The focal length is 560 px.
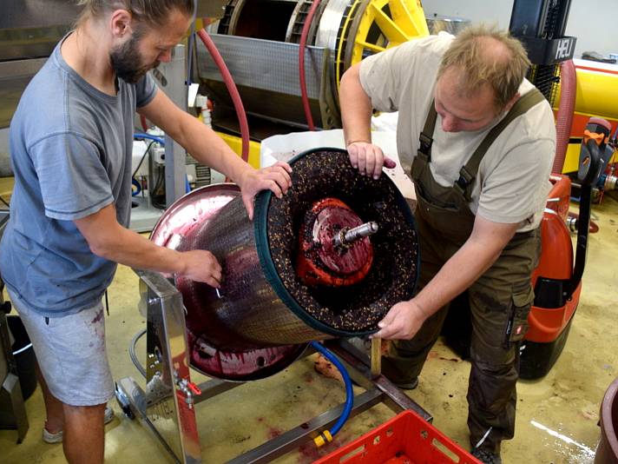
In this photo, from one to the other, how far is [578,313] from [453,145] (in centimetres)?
156

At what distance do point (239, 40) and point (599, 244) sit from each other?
2.33m

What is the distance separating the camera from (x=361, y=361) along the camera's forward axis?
1.98 metres

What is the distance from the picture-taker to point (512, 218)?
1.31 meters

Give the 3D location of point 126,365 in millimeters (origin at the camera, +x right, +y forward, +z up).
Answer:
(-670, 2052, -488)

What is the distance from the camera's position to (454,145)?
4.75ft

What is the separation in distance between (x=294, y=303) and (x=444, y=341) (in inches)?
57.9

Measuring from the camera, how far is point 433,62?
4.84ft

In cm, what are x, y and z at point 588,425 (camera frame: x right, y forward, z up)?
(97, 197, -67)

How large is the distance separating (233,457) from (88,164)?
43.1 inches

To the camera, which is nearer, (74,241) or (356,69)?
(74,241)

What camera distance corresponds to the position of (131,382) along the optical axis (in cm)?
184

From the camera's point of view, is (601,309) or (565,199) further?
(601,309)

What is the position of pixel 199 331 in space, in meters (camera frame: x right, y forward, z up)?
(-0.29, 1.46, -0.26)

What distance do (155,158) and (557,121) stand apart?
2056 millimetres

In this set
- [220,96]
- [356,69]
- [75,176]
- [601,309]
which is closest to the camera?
[75,176]

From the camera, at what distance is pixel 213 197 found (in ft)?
5.40

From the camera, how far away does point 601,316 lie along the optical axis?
2.59 m

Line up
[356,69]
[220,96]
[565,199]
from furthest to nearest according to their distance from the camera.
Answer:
[220,96]
[565,199]
[356,69]

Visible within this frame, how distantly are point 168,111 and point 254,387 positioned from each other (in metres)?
1.07

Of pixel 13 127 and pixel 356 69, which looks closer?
pixel 13 127

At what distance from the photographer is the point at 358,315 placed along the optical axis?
3.88 feet

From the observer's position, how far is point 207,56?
327 centimetres
